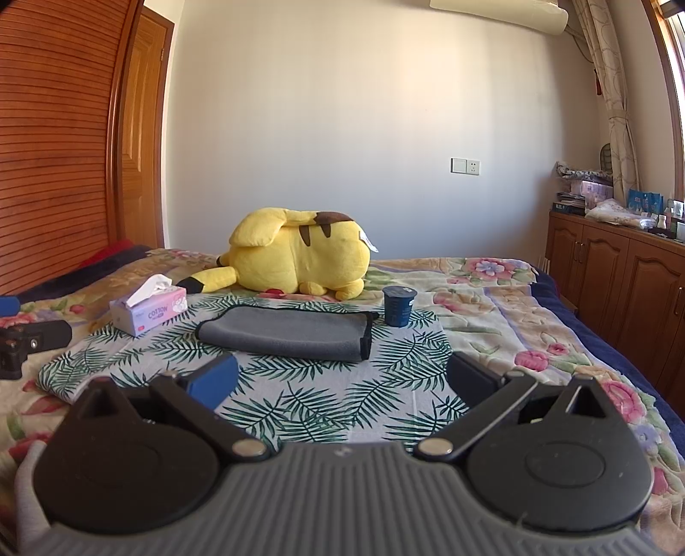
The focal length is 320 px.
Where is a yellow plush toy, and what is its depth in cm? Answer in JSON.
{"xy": [284, 249], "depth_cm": 81.1}
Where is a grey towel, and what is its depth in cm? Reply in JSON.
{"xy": [286, 332], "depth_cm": 54.7}
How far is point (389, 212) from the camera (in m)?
1.78
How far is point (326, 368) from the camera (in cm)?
46.4
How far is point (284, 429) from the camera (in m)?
0.33
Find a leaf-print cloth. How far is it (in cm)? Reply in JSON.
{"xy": [396, 394], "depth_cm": 40.7}
